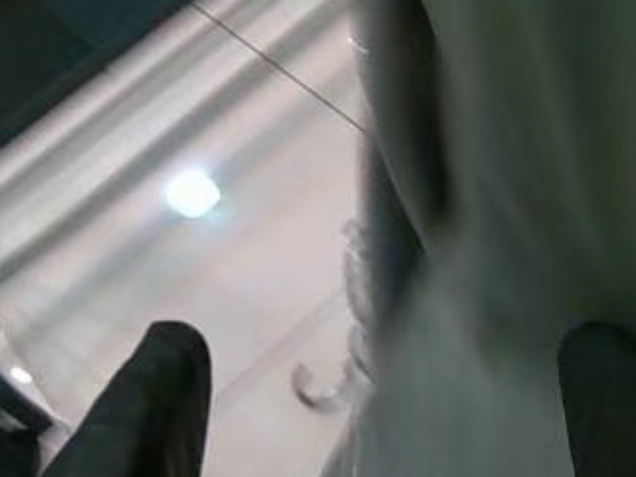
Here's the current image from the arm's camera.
### Checking: how far is the spot at pixel (545,333) from my camera right now? Tell me briefly.
I'd estimate 10.4 cm.

### Between the spot at pixel (545,333) and the spot at pixel (123,386), what's the distance? Tell me briefly.
They're about 5.4 cm apart.

### How far off is the spot at pixel (123,386) from whoever took this picture? Tell me briefly.
Approximately 8.5 cm.

### Depth-wise, which is further back, the spot at pixel (635,317) or the spot at pixel (280,60)? Tell me briefly.
The spot at pixel (280,60) sits farther back.

### What is the distance between the spot at pixel (302,26) and the spot at pixel (325,343), measured point to point? Tell me briefly.
They're about 51.9 cm apart.

### Along the viewing direction, how far away is the spot at pixel (92,147)? Tell me briefly.
118.3 cm.

